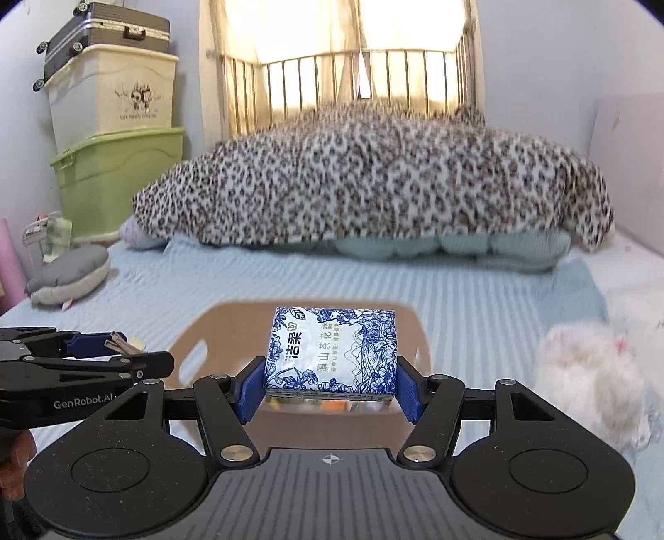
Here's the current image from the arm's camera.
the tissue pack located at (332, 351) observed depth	127 millimeters
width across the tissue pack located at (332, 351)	54 millimeters
